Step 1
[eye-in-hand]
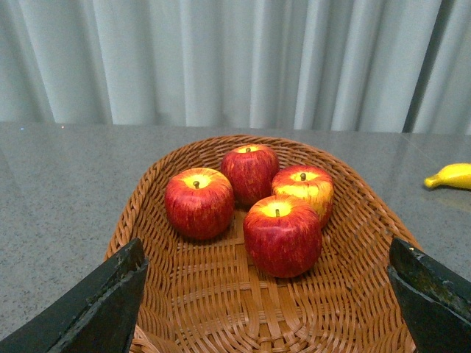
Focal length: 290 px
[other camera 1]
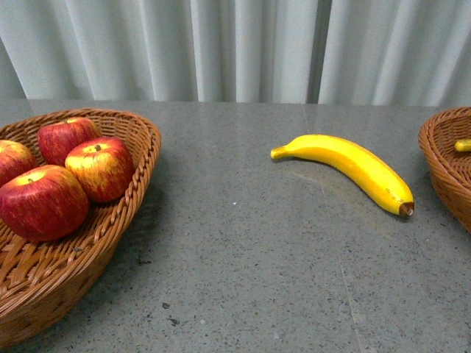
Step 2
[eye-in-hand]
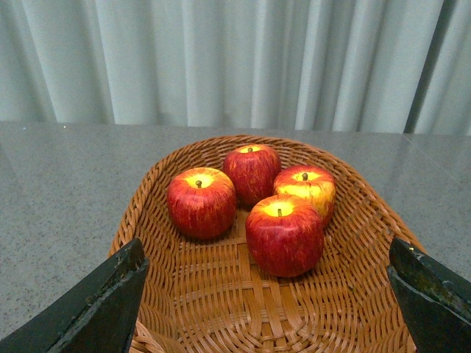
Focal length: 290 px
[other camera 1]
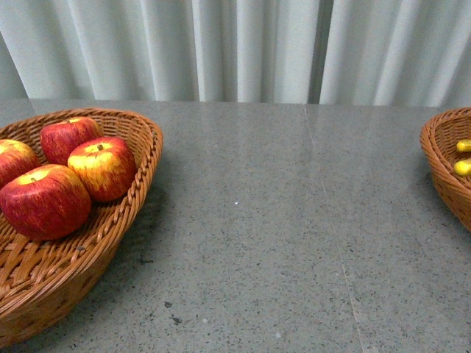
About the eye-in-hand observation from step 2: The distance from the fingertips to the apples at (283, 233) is 14.5 centimetres.
